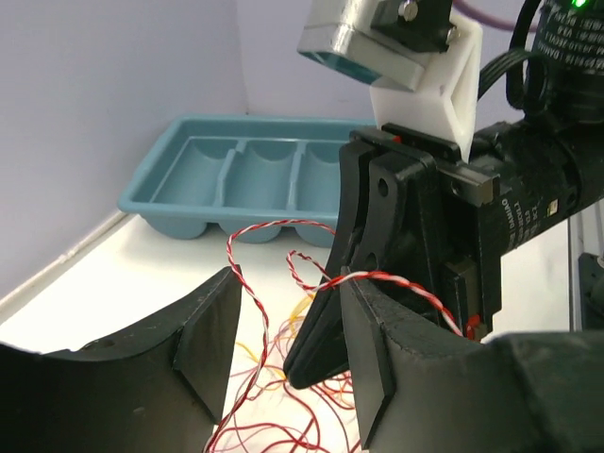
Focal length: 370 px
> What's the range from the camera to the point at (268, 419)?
It's 41.1 cm away.
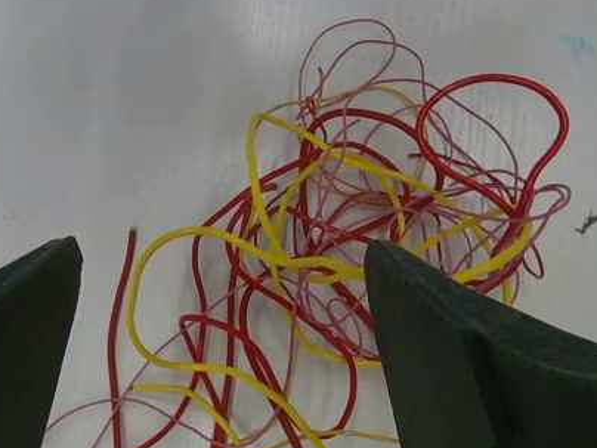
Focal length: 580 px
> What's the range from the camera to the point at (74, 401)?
It's 25.8 cm away.
